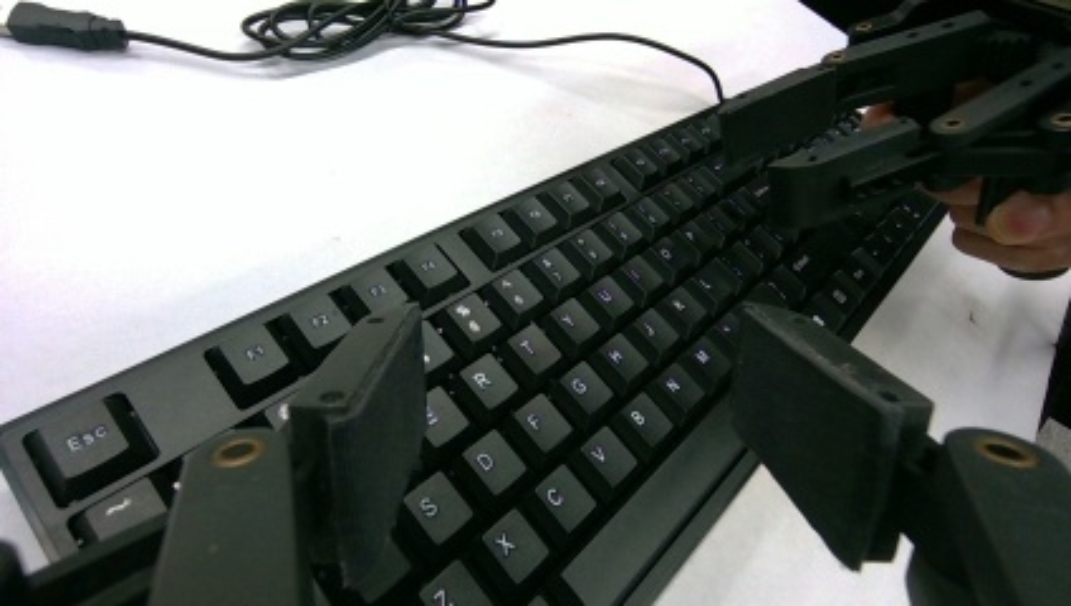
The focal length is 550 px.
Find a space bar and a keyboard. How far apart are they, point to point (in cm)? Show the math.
Space bar: pixel (599, 574), depth ≈ 14.1 cm
Keyboard: pixel (577, 286), depth ≈ 19.3 cm
Gap across the image ≈ 7.6 cm
Depth gap = 19.3 - 14.1 = 5.2 cm
Straight-line distance = √(gap across the image² + depth gap²) = √(7.6² + 5.2²) = 9.2 cm
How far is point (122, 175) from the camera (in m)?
0.185
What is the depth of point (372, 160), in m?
0.224
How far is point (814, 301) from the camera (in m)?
0.227
